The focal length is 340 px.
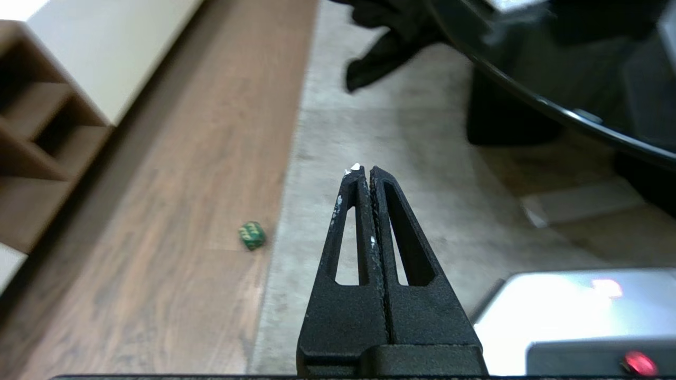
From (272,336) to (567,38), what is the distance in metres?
0.708

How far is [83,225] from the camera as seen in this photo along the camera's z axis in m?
0.881

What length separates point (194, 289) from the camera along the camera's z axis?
0.764 meters

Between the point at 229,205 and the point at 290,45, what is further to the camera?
the point at 290,45

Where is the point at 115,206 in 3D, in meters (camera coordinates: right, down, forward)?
(-0.560, 0.023, 0.904)

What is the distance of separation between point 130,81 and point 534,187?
109.4 centimetres

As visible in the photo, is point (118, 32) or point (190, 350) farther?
point (118, 32)

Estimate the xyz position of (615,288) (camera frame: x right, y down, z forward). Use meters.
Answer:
(0.380, 0.122, 0.456)

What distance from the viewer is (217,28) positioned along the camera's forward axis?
4.382 feet

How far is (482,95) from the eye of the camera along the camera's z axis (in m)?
0.765

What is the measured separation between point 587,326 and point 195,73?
124.3 centimetres

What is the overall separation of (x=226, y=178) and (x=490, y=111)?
0.677 m

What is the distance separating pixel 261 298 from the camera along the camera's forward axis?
2.425ft

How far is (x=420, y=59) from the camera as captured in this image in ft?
3.686

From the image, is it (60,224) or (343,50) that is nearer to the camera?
(60,224)

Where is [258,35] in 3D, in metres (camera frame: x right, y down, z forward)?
(-0.271, -0.601, 1.285)

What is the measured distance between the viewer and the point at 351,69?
1054mm

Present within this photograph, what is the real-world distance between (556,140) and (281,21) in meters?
1.037

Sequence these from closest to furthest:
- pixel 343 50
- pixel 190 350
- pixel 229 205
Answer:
pixel 190 350 < pixel 229 205 < pixel 343 50

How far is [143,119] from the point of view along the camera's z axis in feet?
3.542

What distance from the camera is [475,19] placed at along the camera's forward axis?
0.523m

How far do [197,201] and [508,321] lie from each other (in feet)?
2.434

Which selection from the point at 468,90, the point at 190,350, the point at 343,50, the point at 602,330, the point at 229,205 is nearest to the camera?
the point at 602,330
